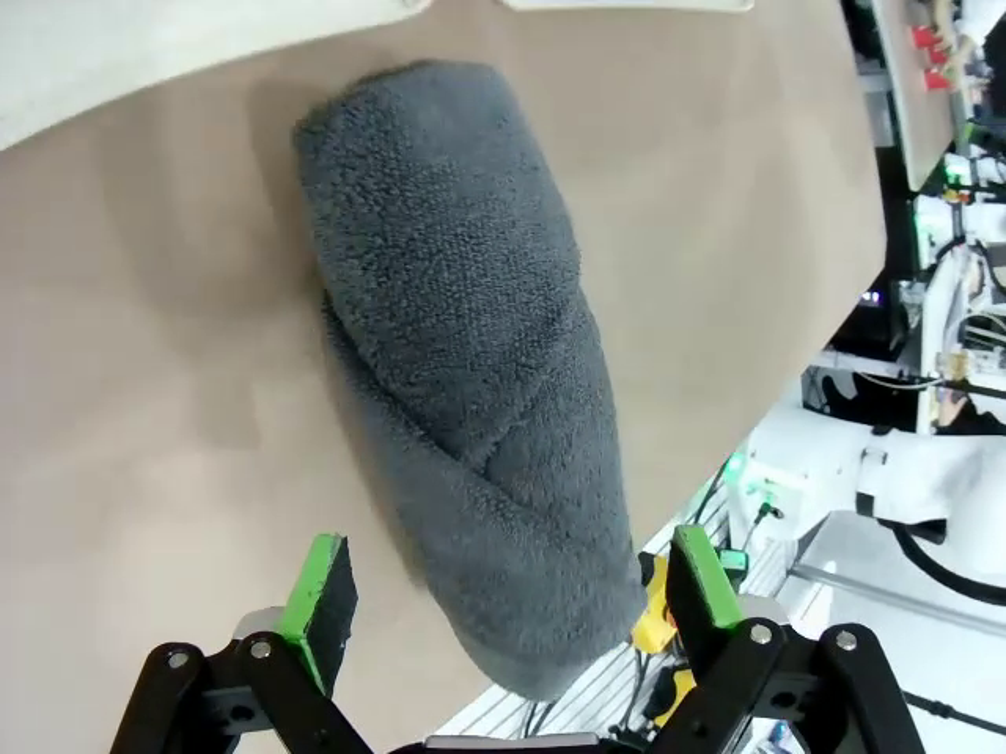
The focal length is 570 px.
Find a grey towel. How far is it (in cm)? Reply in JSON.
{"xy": [466, 341], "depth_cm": 15.3}
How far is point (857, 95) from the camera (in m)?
0.537
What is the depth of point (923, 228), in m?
1.260
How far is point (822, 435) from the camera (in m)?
0.639
